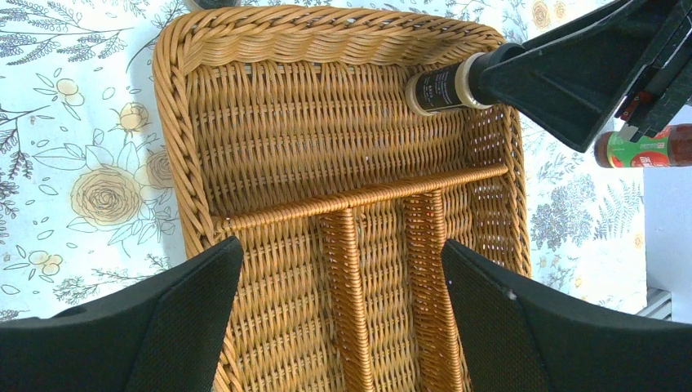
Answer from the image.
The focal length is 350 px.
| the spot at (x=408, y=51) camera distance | 300 mm. |
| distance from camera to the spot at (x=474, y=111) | 349 mm. |
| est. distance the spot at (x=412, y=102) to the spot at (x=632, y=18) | 164 mm. |
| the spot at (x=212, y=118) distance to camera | 250 mm. |
